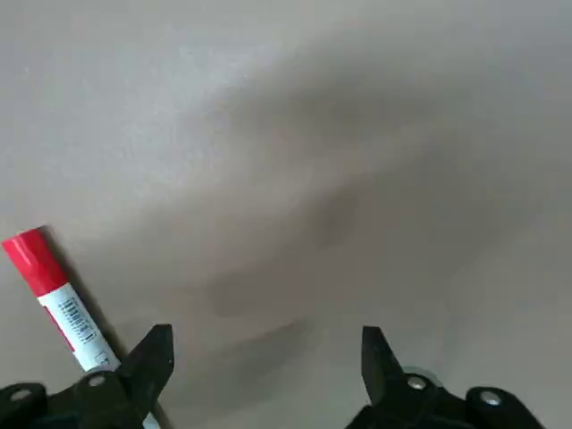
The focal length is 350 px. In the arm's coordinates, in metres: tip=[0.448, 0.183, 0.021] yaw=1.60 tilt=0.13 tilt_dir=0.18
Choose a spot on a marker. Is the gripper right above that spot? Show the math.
Marker: pixel (29, 250)
Going straight down, the gripper lands at: (271, 307)
Gap right in the picture ≈ -0.112 m
Gap up in the picture ≈ 0.034 m
Picture right, in the arm's axes = (cos(yaw), sin(yaw)) = (cos(1.60), sin(1.60)) = (-0.029, 1.000)
Picture up, in the arm's axes = (-sin(yaw), cos(yaw)) = (-1.000, -0.029)
Move = gap right × picture right + gap up × picture up = -0.112 × (-0.029, 1.000) + 0.034 × (-1.000, -0.029) = (-0.031, -0.113) m
Goal = tip + move = (0.448, 0.183) + (-0.031, -0.113) = (0.417, 0.070) m
Distance to move = √((-0.031)² + (-0.113)²) = 0.117 m
Lined up (within 0.02 m)? 0.117 ≥ 0.02, so no
